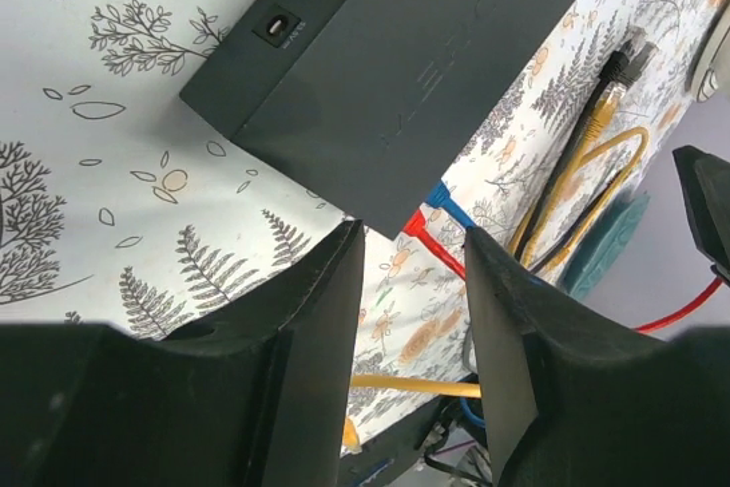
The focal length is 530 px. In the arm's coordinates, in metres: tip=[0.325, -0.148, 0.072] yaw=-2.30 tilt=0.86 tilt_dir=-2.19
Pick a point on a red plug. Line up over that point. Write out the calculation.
Red plug: pixel (437, 253)
Going straight down, the gripper lands at: (342, 186)
Error right in the picture: about 0.062 m
Error up in the picture: about -0.110 m
Picture right, in the arm's axes = (cos(yaw), sin(yaw)) = (cos(-2.30), sin(-2.30)) = (-0.666, -0.746)
Picture up, in the arm's axes = (-sin(yaw), cos(yaw)) = (0.746, -0.666)
Move = error right * picture right + error up * picture up = 0.062 * (-0.666, -0.746) + (-0.110) * (0.746, -0.666) = (-0.123, 0.027) m
Goal = tip + move = (0.325, -0.148) + (-0.123, 0.027) = (0.202, -0.121) m
Length of the move = sqrt((-0.123)^2 + 0.027^2) = 0.126 m
Lined up to begin with (within 0.02 m)? 0.126 >= 0.02, so no
